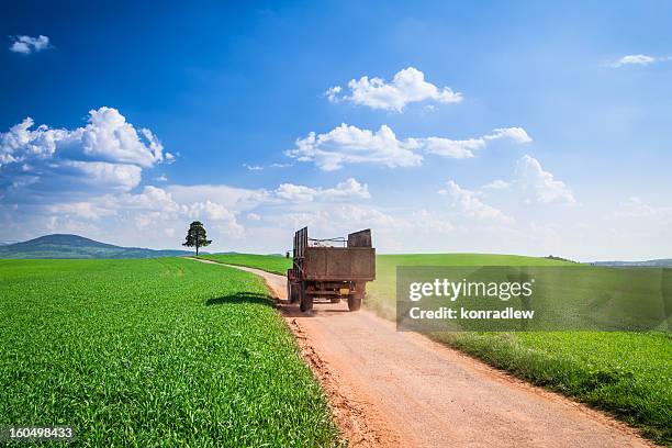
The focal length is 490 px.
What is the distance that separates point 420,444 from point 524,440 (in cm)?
164

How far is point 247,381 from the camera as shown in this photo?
364 inches

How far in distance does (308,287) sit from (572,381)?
528 inches

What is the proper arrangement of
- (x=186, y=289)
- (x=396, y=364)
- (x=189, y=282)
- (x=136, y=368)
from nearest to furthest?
(x=136, y=368) → (x=396, y=364) → (x=186, y=289) → (x=189, y=282)

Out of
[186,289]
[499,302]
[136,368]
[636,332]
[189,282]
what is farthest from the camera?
[189,282]

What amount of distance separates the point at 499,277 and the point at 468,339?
24005mm

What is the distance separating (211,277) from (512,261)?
44360 millimetres

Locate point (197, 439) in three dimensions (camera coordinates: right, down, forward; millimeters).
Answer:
(-1807, 2807, 6406)

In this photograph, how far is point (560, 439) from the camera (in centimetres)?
767

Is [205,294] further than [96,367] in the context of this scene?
Yes

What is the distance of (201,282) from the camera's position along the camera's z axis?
36.4 meters

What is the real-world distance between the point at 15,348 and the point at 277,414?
9179 millimetres

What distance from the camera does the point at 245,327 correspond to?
51.1 ft

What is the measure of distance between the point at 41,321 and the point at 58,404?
1247 centimetres

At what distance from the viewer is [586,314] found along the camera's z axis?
20.7 meters

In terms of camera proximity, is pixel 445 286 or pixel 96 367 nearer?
pixel 96 367

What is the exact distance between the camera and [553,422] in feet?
27.8

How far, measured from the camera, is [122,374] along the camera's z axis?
31.2ft

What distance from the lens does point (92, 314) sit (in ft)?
64.8

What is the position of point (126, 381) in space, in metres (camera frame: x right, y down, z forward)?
(-3.87, 2.91, 9.10)

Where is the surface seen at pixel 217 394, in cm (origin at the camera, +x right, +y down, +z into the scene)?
(-198, 286, 824)

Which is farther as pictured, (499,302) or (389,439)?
(499,302)

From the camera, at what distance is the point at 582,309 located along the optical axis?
73.3 ft
